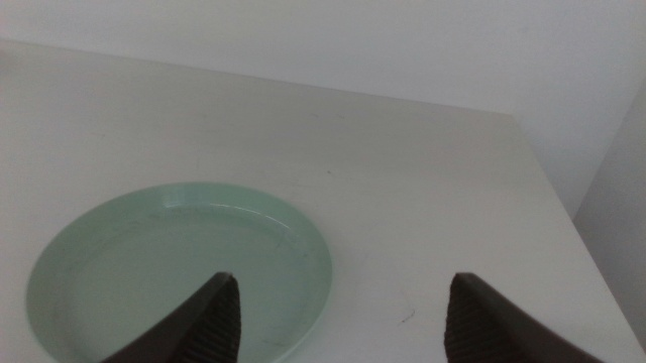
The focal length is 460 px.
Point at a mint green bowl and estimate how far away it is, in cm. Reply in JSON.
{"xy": [178, 272], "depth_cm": 31.5}
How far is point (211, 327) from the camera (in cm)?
9.1
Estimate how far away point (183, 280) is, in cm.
31.0
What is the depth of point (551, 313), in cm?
32.9
